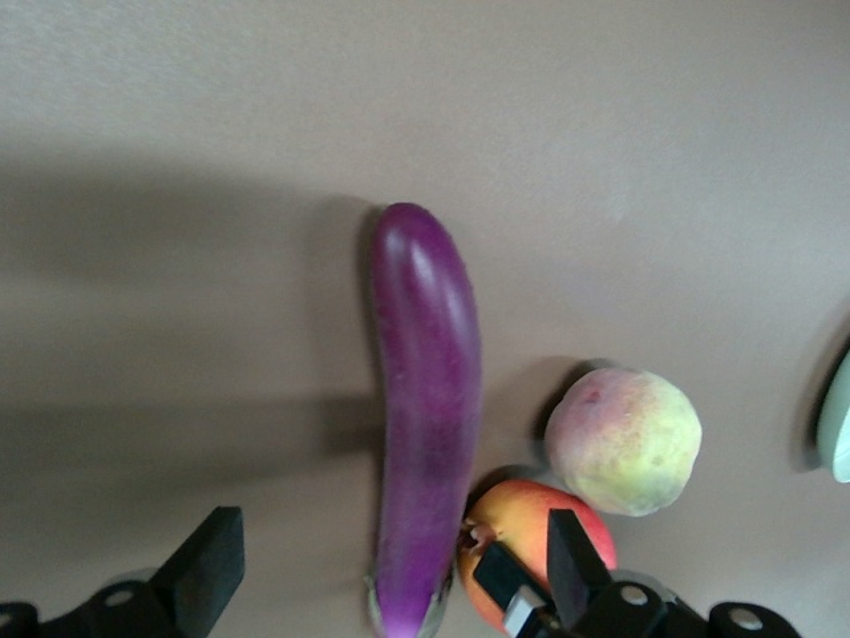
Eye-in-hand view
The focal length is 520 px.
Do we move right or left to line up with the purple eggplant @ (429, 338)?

I'd say right.

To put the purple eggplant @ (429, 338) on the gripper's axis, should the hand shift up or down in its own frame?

It's up in the gripper's frame.

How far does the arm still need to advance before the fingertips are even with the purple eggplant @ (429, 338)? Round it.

Roughly 3 centimeters ahead of the tips.

